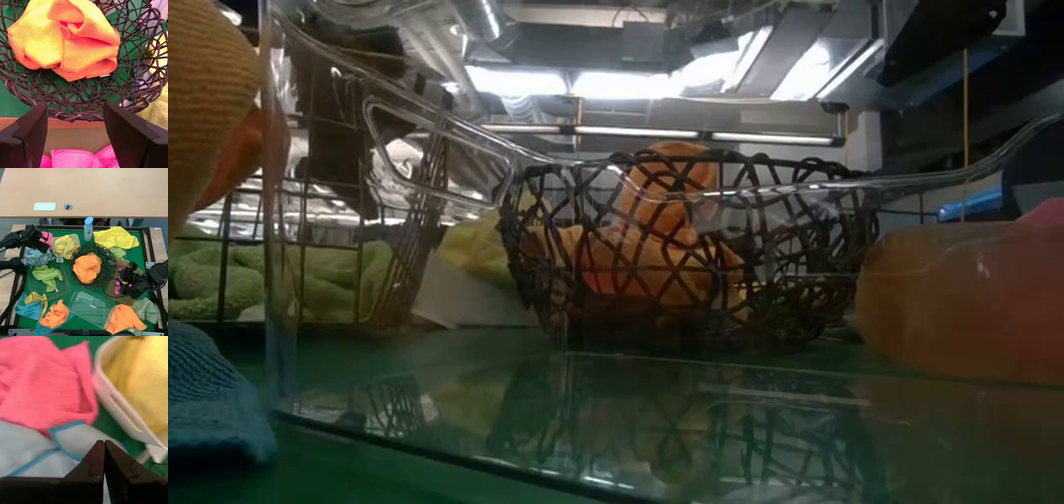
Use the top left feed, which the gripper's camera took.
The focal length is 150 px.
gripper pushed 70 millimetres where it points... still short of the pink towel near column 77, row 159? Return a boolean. True
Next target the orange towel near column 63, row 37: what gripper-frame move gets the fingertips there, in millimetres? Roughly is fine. Left by 10 millimetres, then up by 39 millimetres, then forward by 171 millimetres
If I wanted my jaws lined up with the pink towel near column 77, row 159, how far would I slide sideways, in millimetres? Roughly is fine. Right by 14 millimetres
